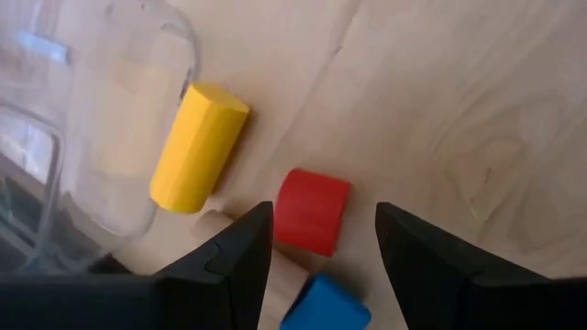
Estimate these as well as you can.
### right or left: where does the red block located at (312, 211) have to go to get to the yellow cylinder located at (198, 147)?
left

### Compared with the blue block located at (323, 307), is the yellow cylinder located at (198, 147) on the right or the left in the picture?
left

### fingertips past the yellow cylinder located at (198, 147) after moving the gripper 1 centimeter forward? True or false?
False.

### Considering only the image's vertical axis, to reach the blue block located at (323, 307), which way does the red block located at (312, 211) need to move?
down

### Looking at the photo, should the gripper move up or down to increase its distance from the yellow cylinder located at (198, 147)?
down

